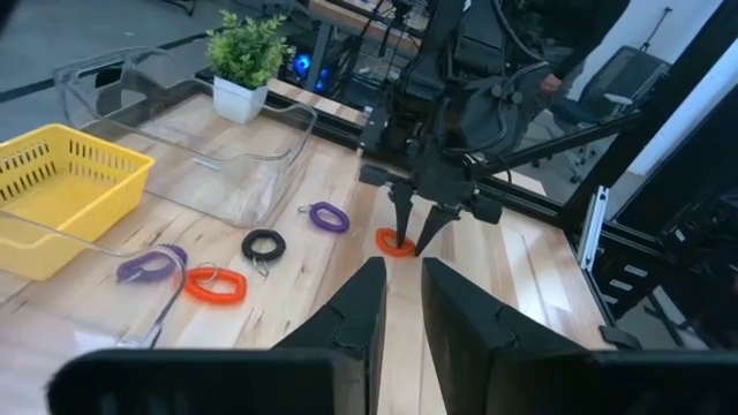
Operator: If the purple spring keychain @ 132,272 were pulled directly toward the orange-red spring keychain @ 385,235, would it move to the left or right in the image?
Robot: right
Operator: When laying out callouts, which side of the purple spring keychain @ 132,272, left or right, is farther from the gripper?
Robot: left
